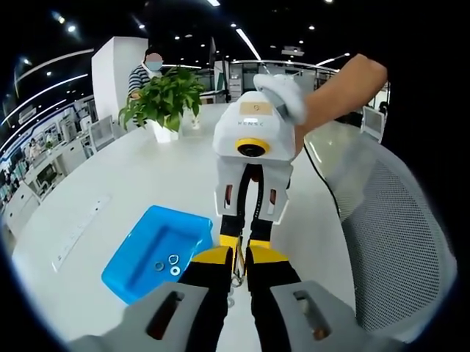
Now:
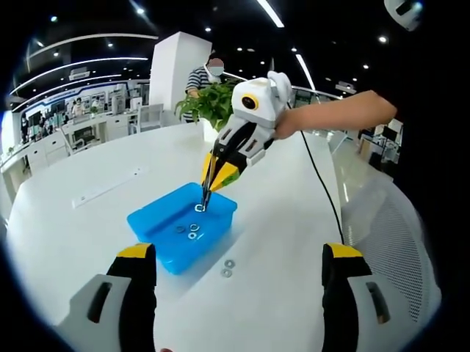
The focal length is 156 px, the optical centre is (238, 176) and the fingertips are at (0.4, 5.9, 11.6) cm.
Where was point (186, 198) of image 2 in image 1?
[153, 226]
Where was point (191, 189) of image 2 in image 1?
[155, 214]
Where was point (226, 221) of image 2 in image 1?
[206, 242]
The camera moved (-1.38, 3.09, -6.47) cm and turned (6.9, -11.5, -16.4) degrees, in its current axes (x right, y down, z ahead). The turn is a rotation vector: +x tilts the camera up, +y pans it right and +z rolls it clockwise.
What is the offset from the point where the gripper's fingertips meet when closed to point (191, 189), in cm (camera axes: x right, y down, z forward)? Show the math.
Same point in image 1: (155, 214)
Lens distortion: significant, but it mostly cancels in the depth
Corrected for the turn = (155, 214) rotated by (-6.9, 11.5, 16.4) degrees = (181, 211)
Disparity in y = 211 - 189 = 22 px
Pixels from centre = 211 - 176 = 35 px
Depth = (focal length * move down - pixels from centre * move ahead) / disparity = (156 * 3.09 - 35 * (-6.47)) / 22 = (482.04 - (-226.45)) / 22 = 708.49 / 22 = 32.2 cm
Right of the camera: about -10.0 cm
Down from the camera: about 2.8 cm
From the fingertips = (right, down, depth) - fingertips = (-10.0, 2.8, 32.2) - (0.4, 5.9, 11.6) = (-10.4, -3.1, 20.6) cm
If I closed now, would that point be between the fingertips? no
